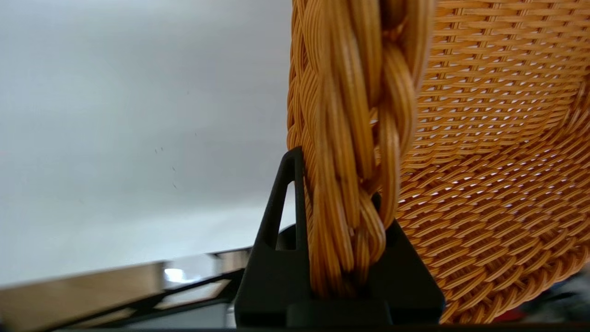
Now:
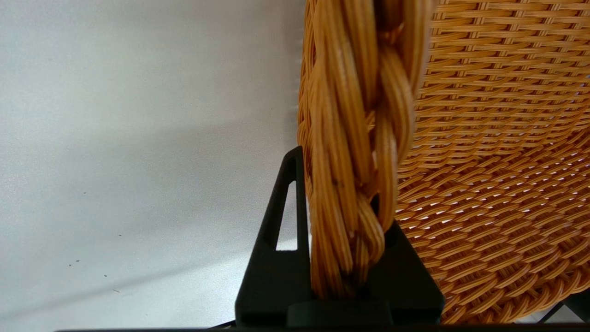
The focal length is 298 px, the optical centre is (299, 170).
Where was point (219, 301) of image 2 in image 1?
[240, 222]
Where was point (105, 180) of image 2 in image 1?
[202, 89]
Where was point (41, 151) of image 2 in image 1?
[176, 58]
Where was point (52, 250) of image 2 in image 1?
[150, 137]
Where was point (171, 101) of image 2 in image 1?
[255, 43]
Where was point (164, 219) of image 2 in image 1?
[226, 130]
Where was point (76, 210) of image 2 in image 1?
[177, 107]
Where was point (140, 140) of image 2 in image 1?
[231, 65]
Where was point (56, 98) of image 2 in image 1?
[197, 27]
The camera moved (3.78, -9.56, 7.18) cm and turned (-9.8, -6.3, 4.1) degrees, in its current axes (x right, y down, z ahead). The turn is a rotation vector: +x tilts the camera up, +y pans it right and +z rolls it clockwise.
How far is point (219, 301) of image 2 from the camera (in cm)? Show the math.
Match in image 1: (240, 222)
Lens distortion: small
Corrected for the turn = (240, 222) rotated by (9.8, 6.3, -4.1) degrees = (276, 173)
Disparity in y = 173 - 301 = -128 px
Pixels from centre = 173 - 170 = 3 px
Depth = (focal length * move down - pixels from centre * move ahead) / disparity = (298 * (-9.56) - 3 * 7.18) / (-128) = (-2848.88 - 21.54) / (-128) = -2870.42 / (-128) = 22.4 cm
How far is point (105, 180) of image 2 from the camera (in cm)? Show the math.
Match in image 1: (202, 89)
Lens distortion: small
Corrected for the turn = (202, 89) rotated by (9.8, 6.3, -4.1) degrees = (225, 41)
Disparity in y = 41 - 180 = -139 px
Pixels from centre = 41 - 170 = -129 px
Depth = (focal length * move down - pixels from centre * move ahead) / disparity = (298 * (-9.56) - (-129) * 7.18) / (-139) = (-2848.88 - (-926.22)) / (-139) = -1922.66 / (-139) = 13.8 cm
